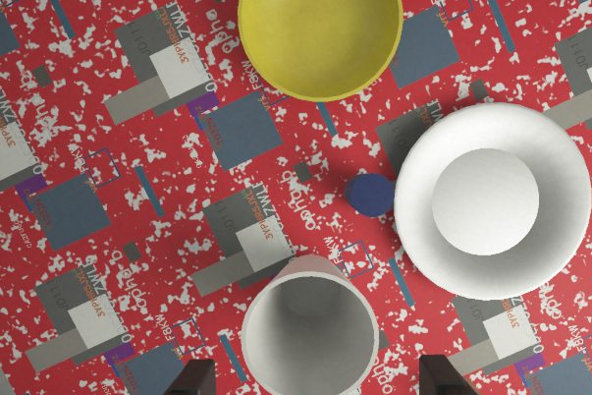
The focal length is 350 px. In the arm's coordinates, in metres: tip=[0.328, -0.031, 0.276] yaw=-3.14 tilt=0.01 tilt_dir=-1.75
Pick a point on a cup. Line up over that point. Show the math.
Cup: at (309, 334)
Where the gripper would land: (314, 260)
Gap right in the image: about -0.005 m
Gap up in the image: about -0.059 m
Image right, in the arm's axes = (cos(yaw), sin(yaw)) = (cos(-3.14), sin(-3.14)) = (-1.000, -0.002)
Image up, in the arm's axes = (-sin(yaw), cos(yaw)) = (0.002, -1.000)
Move = gap right * image right + gap up * image up = -0.005 * (-1.000, -0.002) + (-0.059) * (0.002, -1.000) = (0.005, 0.059) m
New position = tip + move = (0.328, -0.031) + (0.005, 0.059) = (0.333, 0.028) m
Distance to move = sqrt(0.005^2 + 0.059^2) = 0.059 m
Lined up already (within 0.02 m)? 0.059 >= 0.02, so no
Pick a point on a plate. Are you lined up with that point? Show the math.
Plate: at (493, 200)
Where the gripper would land: (314, 260)
Gap right in the image: about 0.160 m
Gap up in the image: about 0.048 m
Image right, in the arm's axes = (cos(yaw), sin(yaw)) = (cos(-3.14), sin(-3.14)) = (-1.000, -0.002)
Image up, in the arm's axes = (-sin(yaw), cos(yaw)) = (0.002, -1.000)
Move = gap right * image right + gap up * image up = 0.160 * (-1.000, -0.002) + 0.048 * (0.002, -1.000) = (-0.160, -0.048) m
New position = tip + move = (0.328, -0.031) + (-0.160, -0.048) = (0.168, -0.079) m
Distance to move = sqrt((-0.160)^2 + (-0.048)^2) = 0.167 m
Lined up (within 0.02 m)? 0.167 >= 0.02, so no
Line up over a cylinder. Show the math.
Cylinder: at (369, 194)
Where the gripper would land: (314, 260)
Gap right in the image: about 0.042 m
Gap up in the image: about 0.058 m
Image right, in the arm's axes = (cos(yaw), sin(yaw)) = (cos(-3.14), sin(-3.14)) = (-1.000, -0.002)
Image up, in the arm's axes = (-sin(yaw), cos(yaw)) = (0.002, -1.000)
Move = gap right * image right + gap up * image up = 0.042 * (-1.000, -0.002) + 0.058 * (0.002, -1.000) = (-0.042, -0.058) m
New position = tip + move = (0.328, -0.031) + (-0.042, -0.058) = (0.286, -0.089) m
Distance to move = sqrt((-0.042)^2 + (-0.058)^2) = 0.072 m
Lined up already (within 0.02 m)? 0.072 >= 0.02, so no
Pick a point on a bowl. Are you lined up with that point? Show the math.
Bowl: at (320, 28)
Where the gripper would land: (314, 260)
Gap right in the image: about 0.008 m
Gap up in the image: about 0.198 m
Image right, in the arm's axes = (cos(yaw), sin(yaw)) = (cos(-3.14), sin(-3.14)) = (-1.000, -0.002)
Image up, in the arm's axes = (-sin(yaw), cos(yaw)) = (0.002, -1.000)
Move = gap right * image right + gap up * image up = 0.008 * (-1.000, -0.002) + 0.198 * (0.002, -1.000) = (-0.008, -0.198) m
New position = tip + move = (0.328, -0.031) + (-0.008, -0.198) = (0.320, -0.229) m
Distance to move = sqrt((-0.008)^2 + (-0.198)^2) = 0.198 m
Lined up (within 0.02 m)? 0.198 >= 0.02, so no
